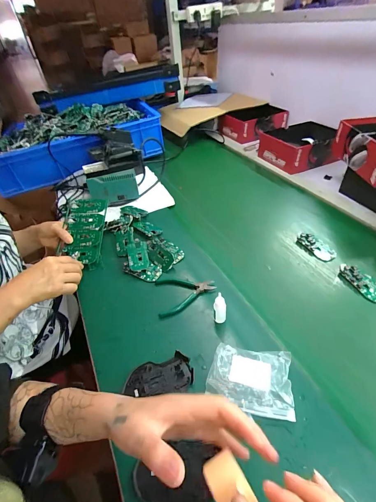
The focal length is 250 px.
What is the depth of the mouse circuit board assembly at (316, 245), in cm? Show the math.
Opposite edges: (298, 234), (333, 260)
Actual size across the view ≈ 10.1 cm
Size in pixels = √((333 - 298)² + (260 - 234)²) = 44 px
Depth = focal length × actual size / size in pixels = 250 × 10.1 / 44 = 57.4 cm
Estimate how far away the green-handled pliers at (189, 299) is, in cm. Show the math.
Opposite edges: (159, 318), (213, 282)
Actual size across the view ≈ 13.2 cm
Size in pixels = √((213 - 159)² + (318 - 282)²) = 65 px
Depth = focal length × actual size / size in pixels = 250 × 13.2 / 65 = 50.8 cm
